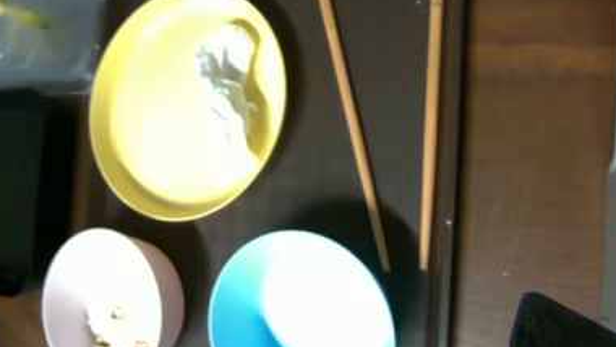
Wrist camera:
camera to the spot at pixel x=141, y=2 distance pls Answer: 17.5 inches.
So how much further back is the spot at pixel x=38, y=203 than the spot at pixel x=539, y=120, then? Answer: 4.1 inches.
What's the camera's distance to the spot at pixel x=608, y=8? Answer: 12.4 inches.
Give the range difference of the spot at pixel x=268, y=287 relative to the spot at pixel x=582, y=158. Answer: 2.1 inches.
Give the depth of the spot at pixel x=399, y=146 relative to the camera. Answer: 13.8 inches.
I'd like to know the distance between the spot at pixel x=268, y=287 and the spot at pixel x=539, y=120. Answer: 7.9 inches.
Straight-line distance, the spot at pixel x=399, y=146 to the spot at pixel x=38, y=203? Answer: 11.9 inches.
How far do you reckon the spot at pixel x=582, y=158 is from the spot at pixel x=141, y=2? Answer: 14.0 inches.
